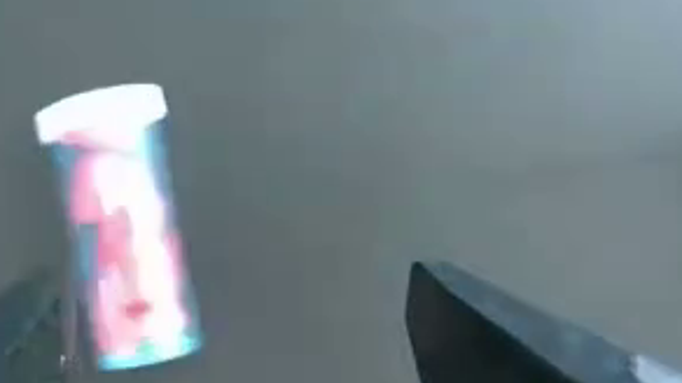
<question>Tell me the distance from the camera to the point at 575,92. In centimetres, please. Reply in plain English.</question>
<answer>I'd estimate 22.5 cm.</answer>
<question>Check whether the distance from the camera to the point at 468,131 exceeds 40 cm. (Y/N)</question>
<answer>N</answer>
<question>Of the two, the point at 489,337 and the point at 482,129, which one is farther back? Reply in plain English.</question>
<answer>The point at 482,129, it's more distant.</answer>
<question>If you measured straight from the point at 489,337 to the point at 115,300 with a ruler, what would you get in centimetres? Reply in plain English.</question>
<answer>Approximately 10.3 cm.</answer>
